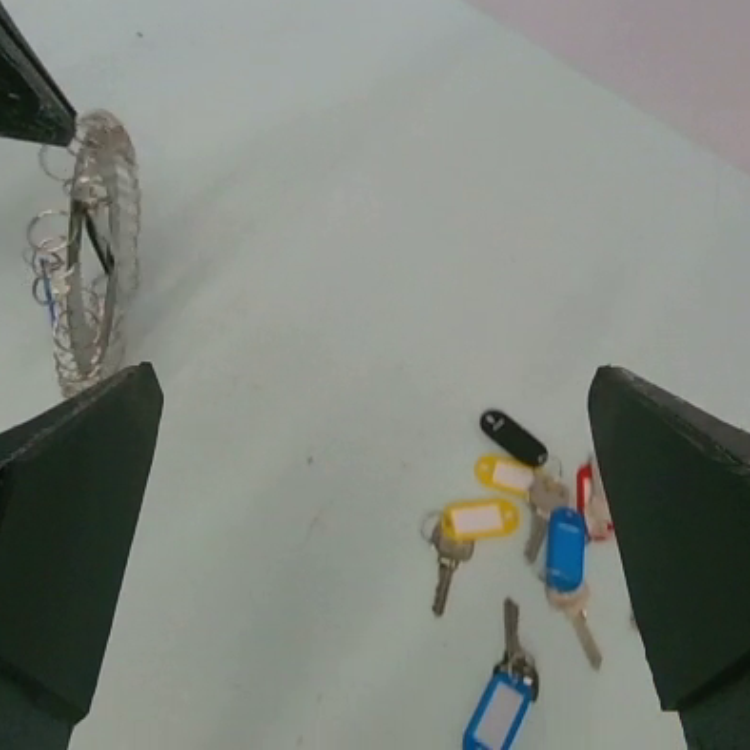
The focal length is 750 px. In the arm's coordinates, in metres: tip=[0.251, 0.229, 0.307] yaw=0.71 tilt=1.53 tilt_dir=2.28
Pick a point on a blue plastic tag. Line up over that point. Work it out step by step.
Blue plastic tag: at (505, 703)
Spot straight below the gripper: (307, 665)
Error right in the picture ≈ 0.102 m
Error up in the picture ≈ -0.016 m
Picture right, in the arm's axes = (cos(yaw), sin(yaw)) = (cos(0.71), sin(0.71)) = (0.758, 0.652)
Picture up, in the arm's axes = (-sin(yaw), cos(yaw)) = (-0.652, 0.758)
Move = error right * picture right + error up * picture up = 0.102 * (0.758, 0.652) + (-0.016) * (-0.652, 0.758) = (0.088, 0.054) m
New position = tip + move = (0.251, 0.229) + (0.088, 0.054) = (0.339, 0.283) m
Distance to move = sqrt(0.088^2 + 0.054^2) = 0.103 m
Lined up before the move (within 0.02 m)? 0.103 >= 0.02, so no
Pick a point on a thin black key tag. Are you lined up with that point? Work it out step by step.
Thin black key tag: at (499, 427)
Spot straight below the gripper: (307, 665)
Error right in the picture ≈ 0.112 m
Error up in the picture ≈ 0.138 m
Picture right, in the arm's axes = (cos(yaw), sin(yaw)) = (cos(0.71), sin(0.71)) = (0.758, 0.652)
Picture up, in the arm's axes = (-sin(yaw), cos(yaw)) = (-0.652, 0.758)
Move = error right * picture right + error up * picture up = 0.112 * (0.758, 0.652) + 0.138 * (-0.652, 0.758) = (-0.005, 0.178) m
New position = tip + move = (0.251, 0.229) + (-0.005, 0.178) = (0.246, 0.407) m
Distance to move = sqrt((-0.005)^2 + 0.178^2) = 0.178 m
Lined up (within 0.02 m)? 0.178 >= 0.02, so no
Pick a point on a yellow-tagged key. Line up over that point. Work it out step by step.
Yellow-tagged key: at (474, 520)
Spot straight below the gripper: (307, 665)
Error right in the picture ≈ 0.093 m
Error up in the picture ≈ 0.079 m
Picture right, in the arm's axes = (cos(yaw), sin(yaw)) = (cos(0.71), sin(0.71)) = (0.758, 0.652)
Picture up, in the arm's axes = (-sin(yaw), cos(yaw)) = (-0.652, 0.758)
Move = error right * picture right + error up * picture up = 0.093 * (0.758, 0.652) + 0.079 * (-0.652, 0.758) = (0.019, 0.121) m
New position = tip + move = (0.251, 0.229) + (0.019, 0.121) = (0.270, 0.350) m
Distance to move = sqrt(0.019^2 + 0.121^2) = 0.122 m
Lined up before the move (within 0.02 m)? 0.122 >= 0.02, so no
